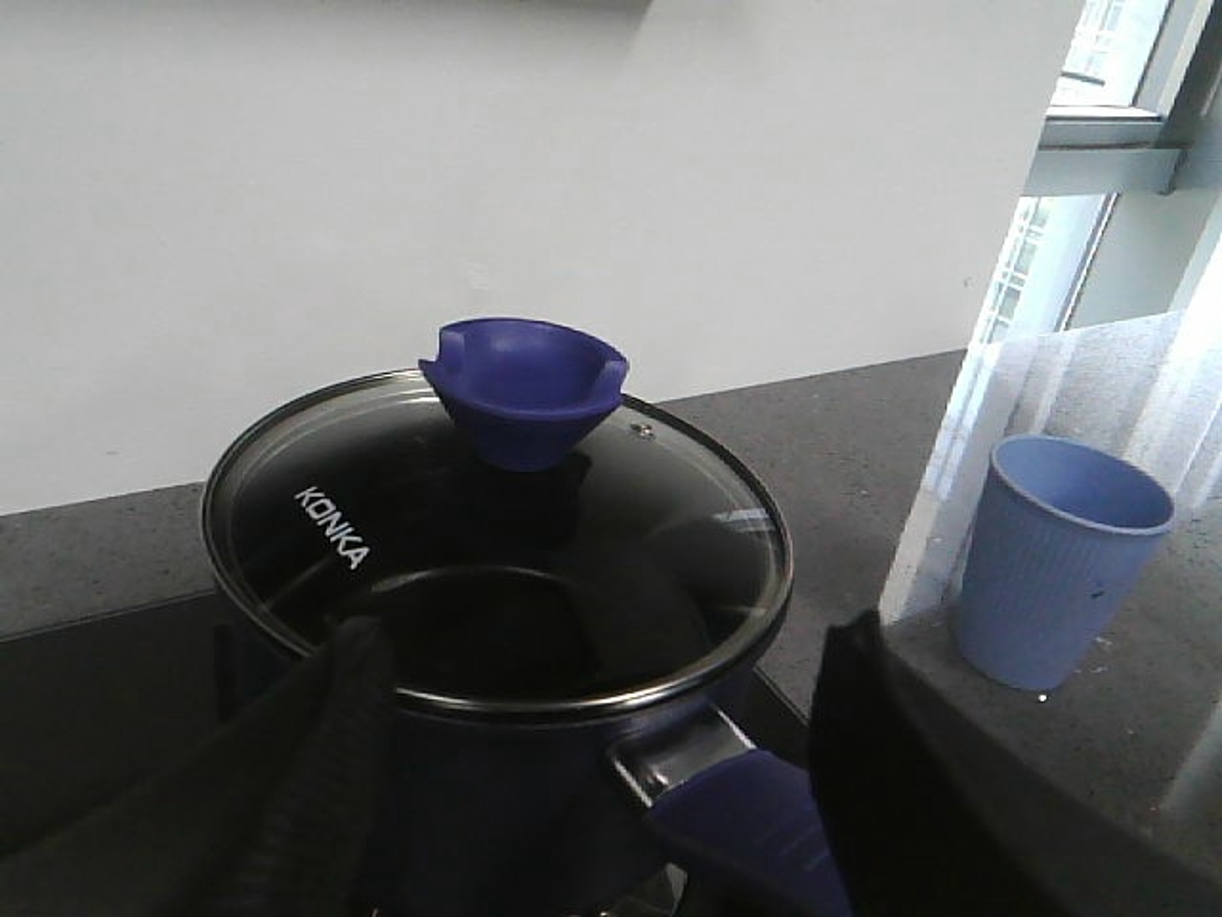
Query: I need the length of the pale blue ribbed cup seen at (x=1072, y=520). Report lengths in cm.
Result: 12.2 centimetres
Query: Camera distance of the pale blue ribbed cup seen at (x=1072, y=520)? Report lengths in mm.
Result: 420 millimetres
